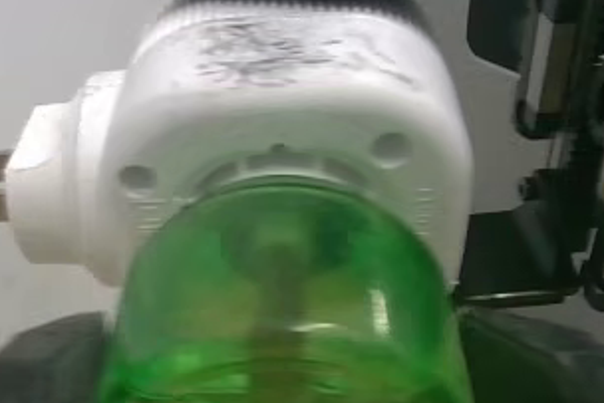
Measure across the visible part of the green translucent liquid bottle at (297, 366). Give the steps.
True span ≈ 4.1 cm
Edge pixels: (108, 366), (463, 366)
Apparent span = 463 - 108 = 355 px
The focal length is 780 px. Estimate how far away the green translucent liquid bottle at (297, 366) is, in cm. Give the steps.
Distance = focal length × true span / apparent span = 780 × 4.1 / 355 = 9.0 cm
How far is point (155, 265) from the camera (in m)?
0.095
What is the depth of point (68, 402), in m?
0.080
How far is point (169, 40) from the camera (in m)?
0.104
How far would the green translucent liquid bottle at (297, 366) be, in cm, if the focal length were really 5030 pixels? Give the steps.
Distance = focal length × true span / apparent span = 5030 × 4.1 / 355 = 58.1 cm
